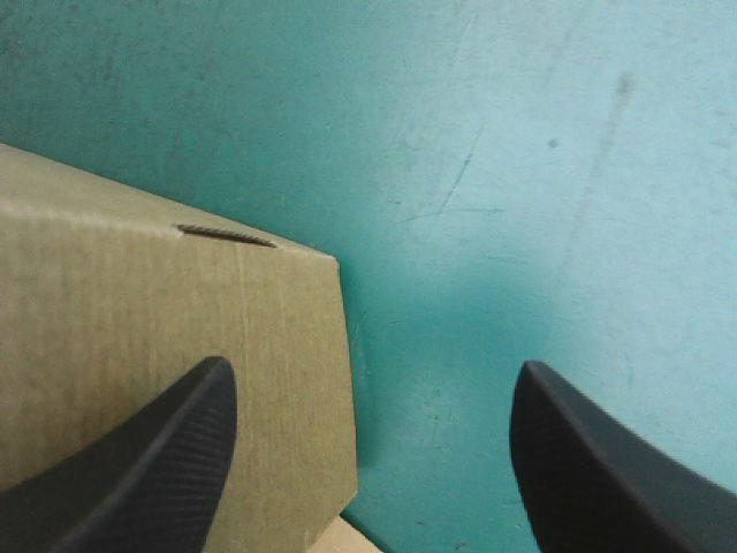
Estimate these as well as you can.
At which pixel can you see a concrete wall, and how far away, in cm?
Not in the image
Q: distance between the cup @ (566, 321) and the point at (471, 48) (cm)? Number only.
Can't see any cup
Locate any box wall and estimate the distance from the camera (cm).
(150, 312), 13.3 centimeters
